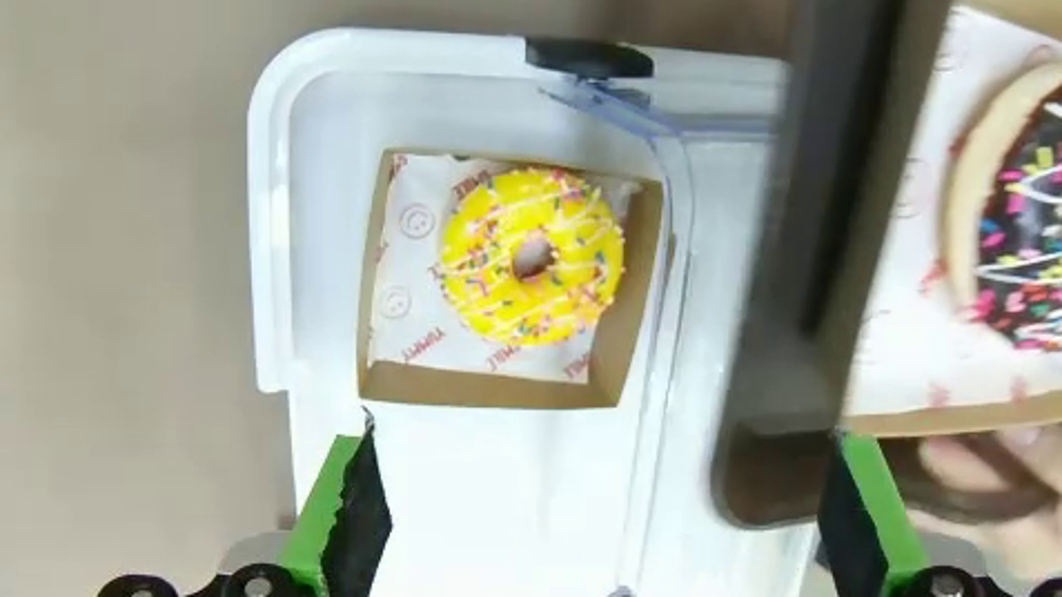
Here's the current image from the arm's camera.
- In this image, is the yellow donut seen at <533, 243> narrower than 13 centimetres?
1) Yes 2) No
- 1) Yes
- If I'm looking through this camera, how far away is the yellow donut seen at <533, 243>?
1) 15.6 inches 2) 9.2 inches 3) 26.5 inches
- 1) 15.6 inches
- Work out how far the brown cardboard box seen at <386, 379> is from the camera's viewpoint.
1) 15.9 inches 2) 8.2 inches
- 1) 15.9 inches
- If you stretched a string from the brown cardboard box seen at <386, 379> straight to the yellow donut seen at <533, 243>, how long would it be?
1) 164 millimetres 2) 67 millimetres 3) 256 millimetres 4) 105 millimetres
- 4) 105 millimetres
